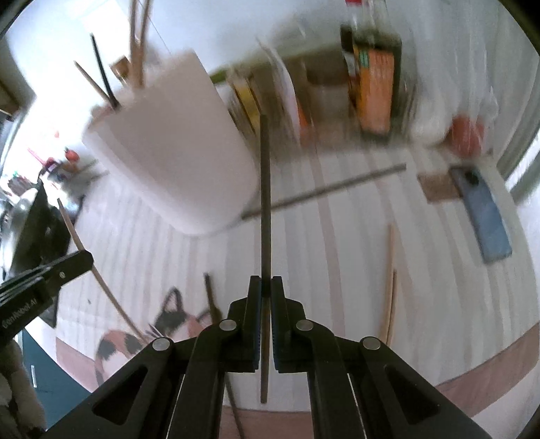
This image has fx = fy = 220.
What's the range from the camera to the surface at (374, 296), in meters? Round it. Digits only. 0.20
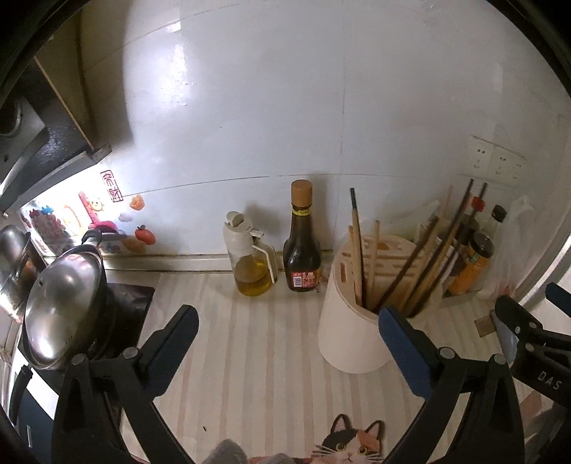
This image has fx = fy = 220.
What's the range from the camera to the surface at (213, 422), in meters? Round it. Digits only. 0.26
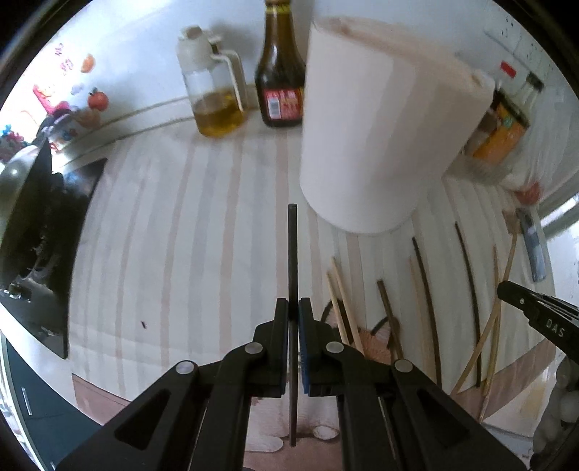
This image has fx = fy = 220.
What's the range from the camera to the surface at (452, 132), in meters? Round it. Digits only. 0.10
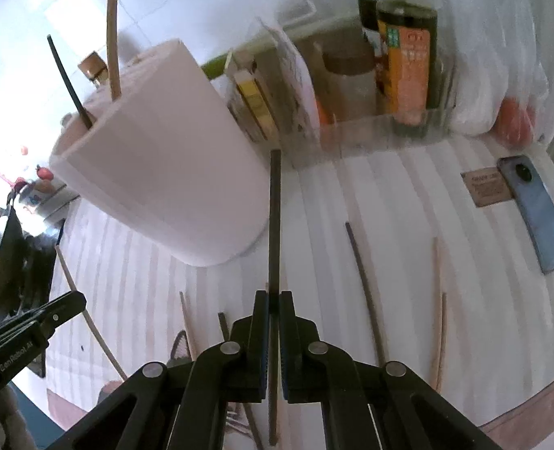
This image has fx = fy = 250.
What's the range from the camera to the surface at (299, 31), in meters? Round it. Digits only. 0.24
